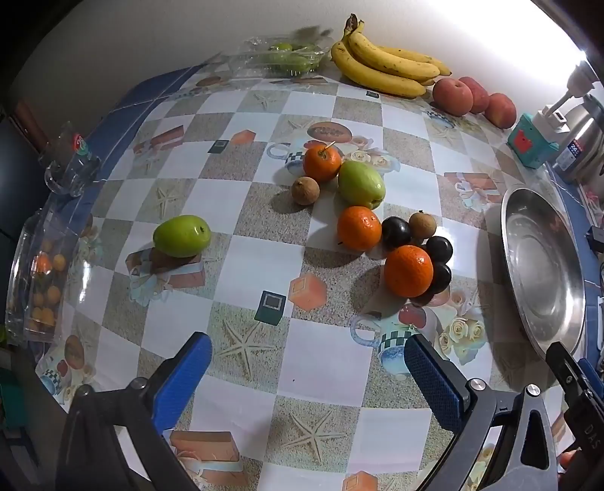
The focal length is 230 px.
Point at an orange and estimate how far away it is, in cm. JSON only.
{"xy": [359, 227], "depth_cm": 17.3}
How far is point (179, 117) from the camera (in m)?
0.268
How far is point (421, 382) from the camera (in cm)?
8.5
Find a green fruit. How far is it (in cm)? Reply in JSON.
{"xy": [183, 236], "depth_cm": 17.0}
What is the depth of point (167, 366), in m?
0.073
